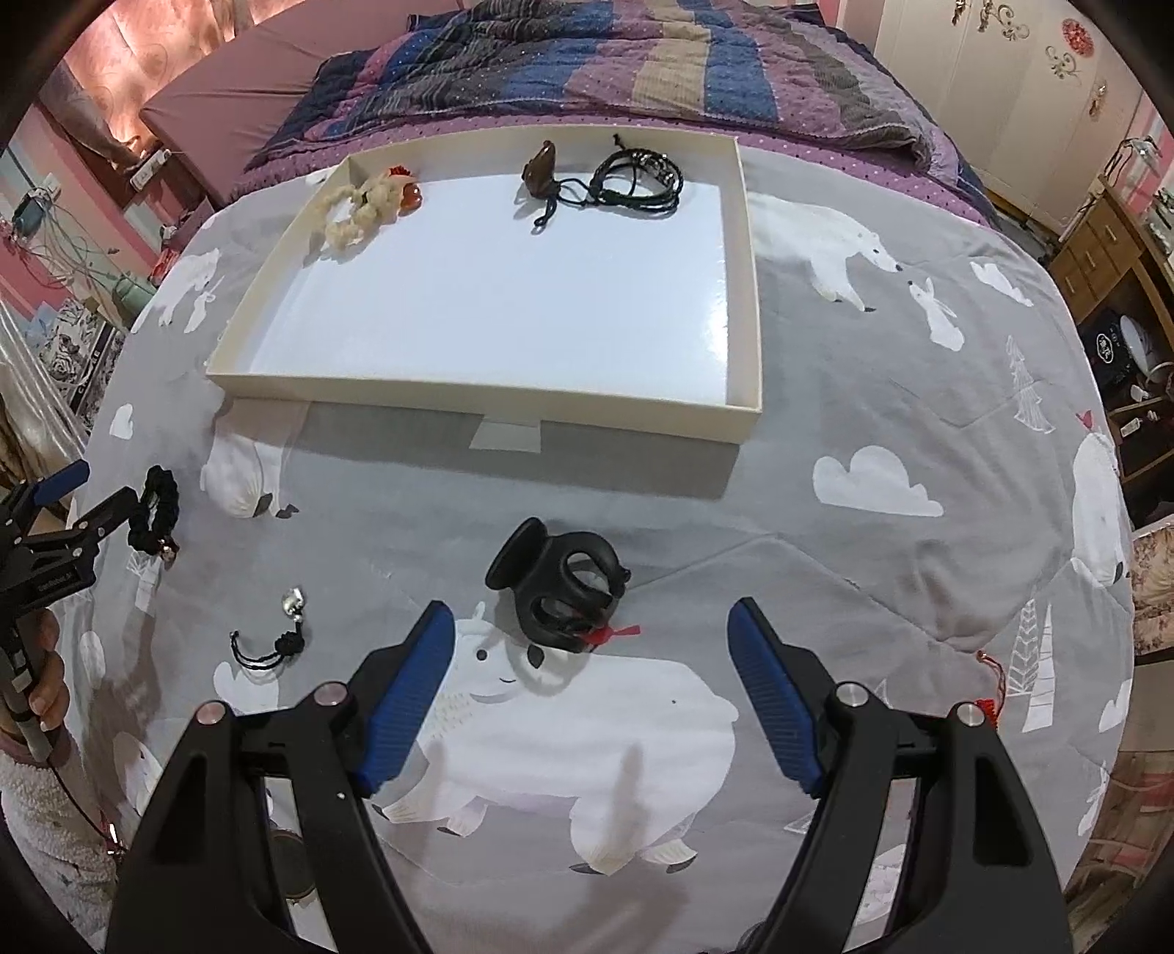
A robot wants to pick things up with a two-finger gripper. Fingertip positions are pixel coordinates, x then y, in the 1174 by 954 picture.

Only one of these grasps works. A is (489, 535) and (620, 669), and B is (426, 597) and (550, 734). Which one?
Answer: A

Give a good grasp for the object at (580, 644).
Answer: [[516, 657], [613, 520]]

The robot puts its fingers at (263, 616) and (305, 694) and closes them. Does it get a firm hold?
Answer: Yes

